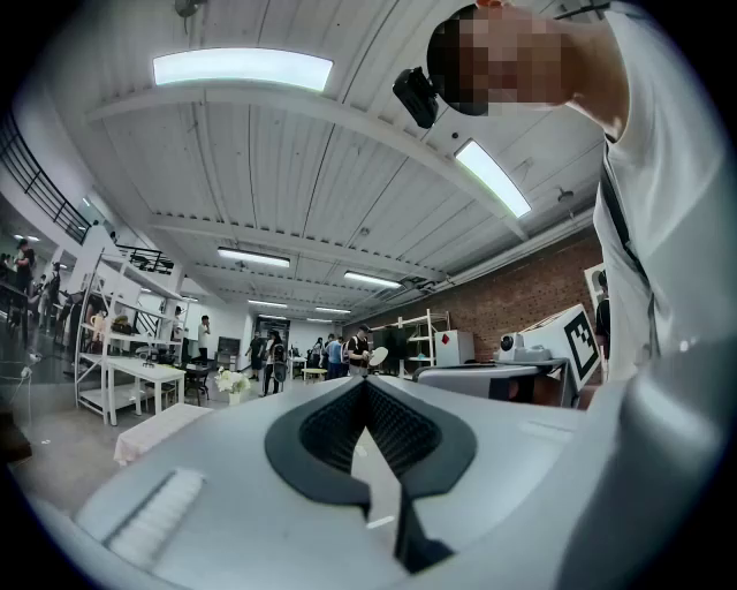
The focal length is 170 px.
(1) If I'm looking through this camera, how far away is point (285, 304)? Spell it out.
Solution: five hundred nineteen centimetres
(2) From the camera, how far is the flowers near (234, 380)? Spell it out.
Solution: sixty-five centimetres
(3) what's the gap in depth from point (471, 161) to point (316, 307)
Spell it out.
Solution: four hundred thirty-eight centimetres
(4) Find the depth of point (416, 258). Spell it out.
Solution: three hundred thirty-five centimetres
(5) How far back from the lens is point (465, 251)? Spell it out.
Solution: three hundred two centimetres
(6) point (308, 203) further from lens than point (415, 239)
Answer yes or no.
Solution: no
